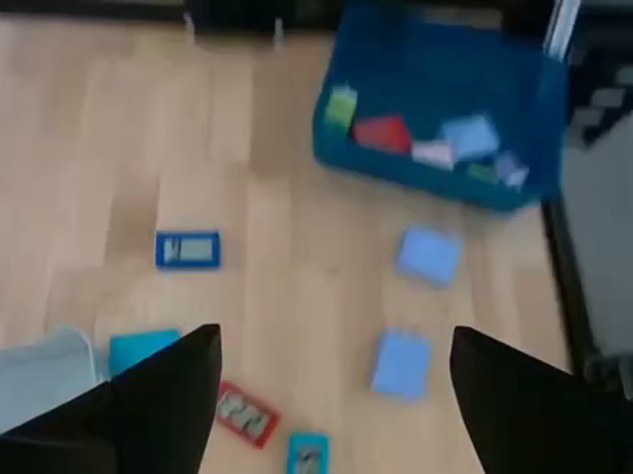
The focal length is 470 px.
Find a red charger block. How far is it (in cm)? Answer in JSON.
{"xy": [391, 131], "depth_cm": 52.5}
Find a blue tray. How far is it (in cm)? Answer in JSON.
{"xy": [436, 72], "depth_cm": 57.2}
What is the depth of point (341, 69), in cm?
54.7
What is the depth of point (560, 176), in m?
0.458
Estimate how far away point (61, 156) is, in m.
0.499
